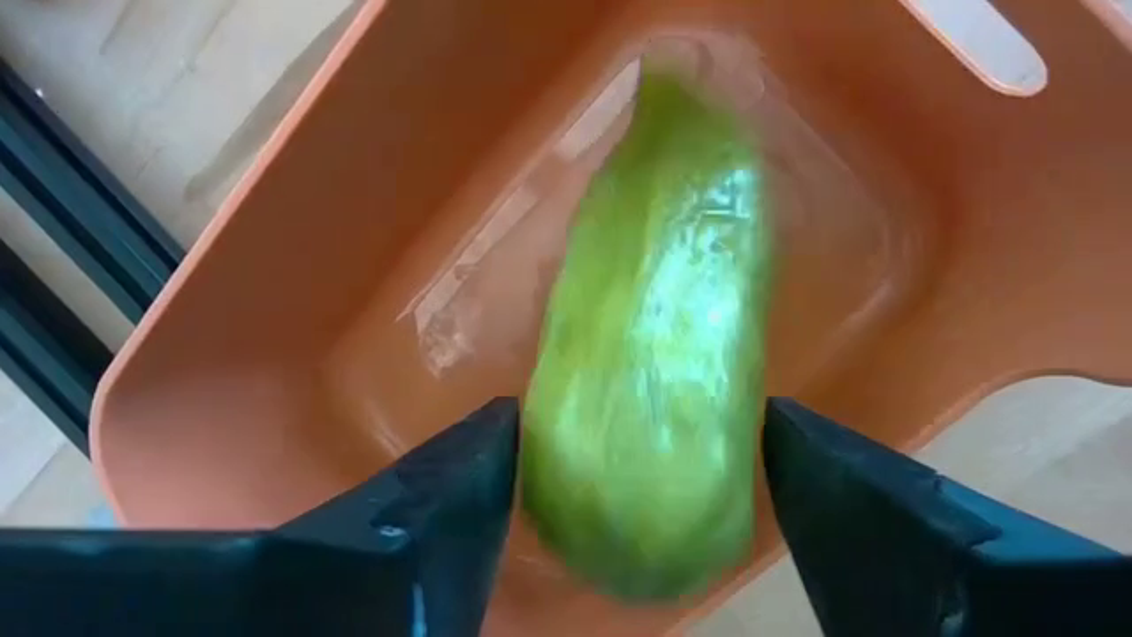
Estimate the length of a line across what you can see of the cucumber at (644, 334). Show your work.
Real size ≈ 3.8 cm
Opposite edges: (543, 327), (763, 344)
Apparent size = √((763 - 543)² + (344 - 327)²) = 221 px
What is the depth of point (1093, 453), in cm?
17.4
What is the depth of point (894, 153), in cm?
16.9
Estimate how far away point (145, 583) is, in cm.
3.5
